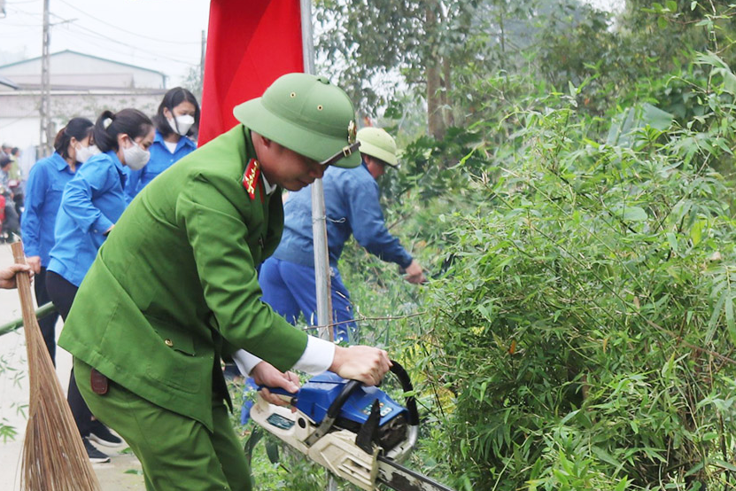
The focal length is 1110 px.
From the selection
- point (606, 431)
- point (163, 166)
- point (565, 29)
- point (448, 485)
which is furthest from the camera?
point (565, 29)

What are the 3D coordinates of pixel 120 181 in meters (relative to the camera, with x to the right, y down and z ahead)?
(-1.50, -0.39, 6.70)

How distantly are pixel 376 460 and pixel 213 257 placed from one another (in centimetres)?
68

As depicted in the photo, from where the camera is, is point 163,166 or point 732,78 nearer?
point 732,78

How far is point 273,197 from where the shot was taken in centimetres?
325

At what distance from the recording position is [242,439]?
5.44m

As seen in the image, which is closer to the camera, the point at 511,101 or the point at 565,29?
the point at 511,101

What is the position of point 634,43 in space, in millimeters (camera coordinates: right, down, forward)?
(2139, -1617, 9014)

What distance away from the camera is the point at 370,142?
6340 mm

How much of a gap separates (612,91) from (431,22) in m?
1.78

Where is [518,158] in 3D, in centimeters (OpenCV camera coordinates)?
(45, -26, 335)

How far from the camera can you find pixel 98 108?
56.9 metres

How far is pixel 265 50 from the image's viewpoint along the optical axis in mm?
4856

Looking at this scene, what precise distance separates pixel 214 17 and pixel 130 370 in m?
2.29

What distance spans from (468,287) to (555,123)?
1.92 ft

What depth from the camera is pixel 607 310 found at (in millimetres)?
2888

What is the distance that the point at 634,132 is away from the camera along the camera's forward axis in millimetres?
3400

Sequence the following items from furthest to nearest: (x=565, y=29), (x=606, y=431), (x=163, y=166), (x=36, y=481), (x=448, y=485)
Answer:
(x=565, y=29) → (x=163, y=166) → (x=36, y=481) → (x=448, y=485) → (x=606, y=431)

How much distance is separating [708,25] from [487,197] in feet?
3.17

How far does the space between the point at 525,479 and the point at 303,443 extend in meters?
0.62

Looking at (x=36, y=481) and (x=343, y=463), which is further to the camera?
(x=36, y=481)

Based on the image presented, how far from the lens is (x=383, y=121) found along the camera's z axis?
10300 millimetres

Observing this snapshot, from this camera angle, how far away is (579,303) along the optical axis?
2947mm
